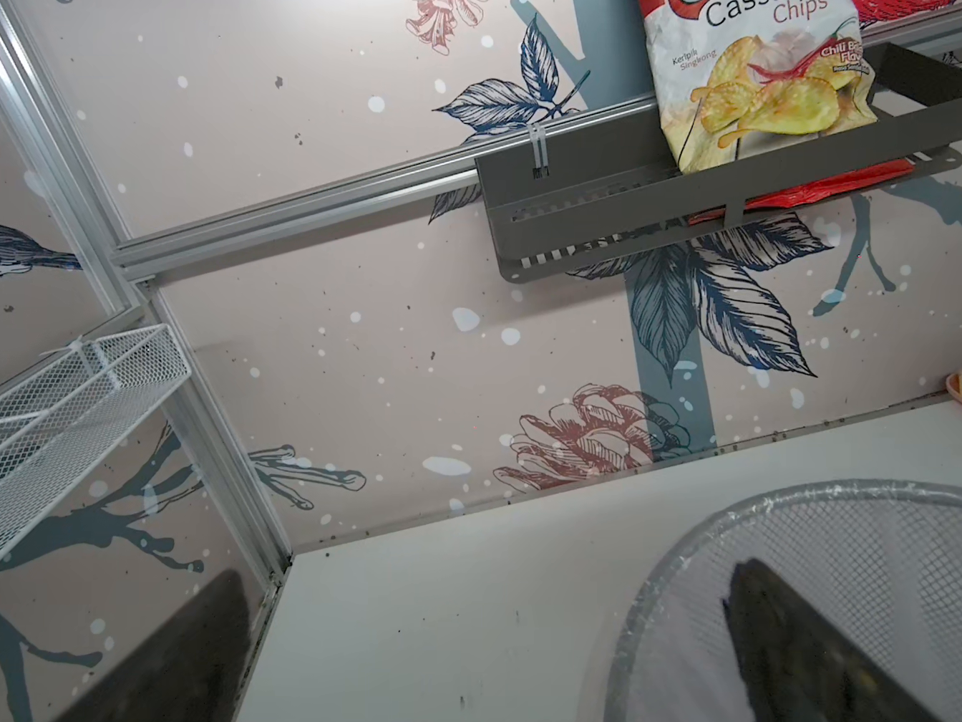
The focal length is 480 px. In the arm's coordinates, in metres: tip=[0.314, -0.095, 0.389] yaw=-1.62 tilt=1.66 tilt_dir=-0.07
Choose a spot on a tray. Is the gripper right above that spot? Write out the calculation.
Tray: at (608, 205)
Spot straight below the gripper: below the image
Error right in the image ≈ 0.103 m
Error up in the image ≈ 0.315 m
Image right, in the arm's axes = (cos(yaw), sin(yaw)) = (cos(-1.62), sin(-1.62)) = (-0.049, -0.999)
Image up, in the arm's axes = (-sin(yaw), cos(yaw)) = (0.999, -0.049)
Move = error right × image right + error up × image up = 0.103 × (-0.049, -0.999) + 0.315 × (0.999, -0.049) = (0.310, -0.118) m
Goal = tip + move = (0.314, -0.095) + (0.310, -0.118) = (0.624, -0.213) m
Distance to move = √(0.310² + (-0.118)²) = 0.332 m
Lined up (within 0.02 m)? 0.332 ≥ 0.02, so no
